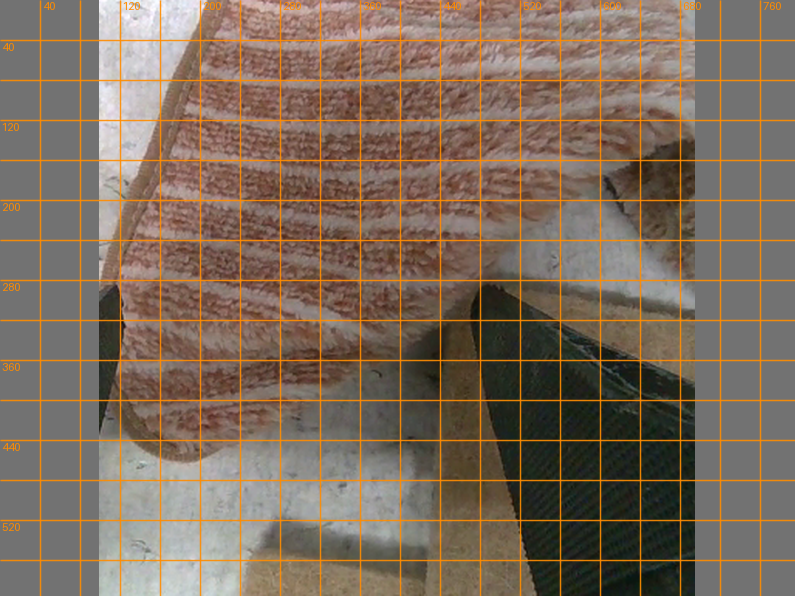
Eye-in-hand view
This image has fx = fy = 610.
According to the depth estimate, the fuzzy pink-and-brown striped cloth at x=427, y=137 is 15 cm from the camera.
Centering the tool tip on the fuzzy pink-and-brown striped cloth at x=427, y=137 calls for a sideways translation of 4 cm right.
